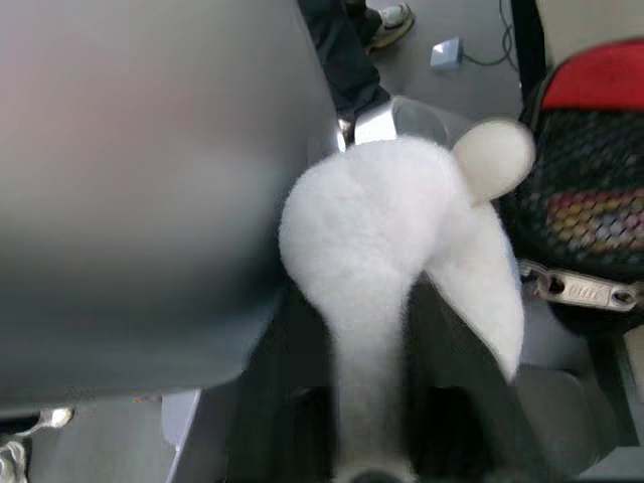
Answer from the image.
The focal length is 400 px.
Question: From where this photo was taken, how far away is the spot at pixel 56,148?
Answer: 6.3 centimetres

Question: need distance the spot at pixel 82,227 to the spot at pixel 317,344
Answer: 4.4 centimetres

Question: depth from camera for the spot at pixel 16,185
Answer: 6.0 centimetres

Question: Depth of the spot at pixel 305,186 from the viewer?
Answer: 7.7 centimetres

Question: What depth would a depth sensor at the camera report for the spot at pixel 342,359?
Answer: 6.6 centimetres

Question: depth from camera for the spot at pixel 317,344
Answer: 6.3 centimetres

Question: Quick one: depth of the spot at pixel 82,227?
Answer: 6.7 centimetres

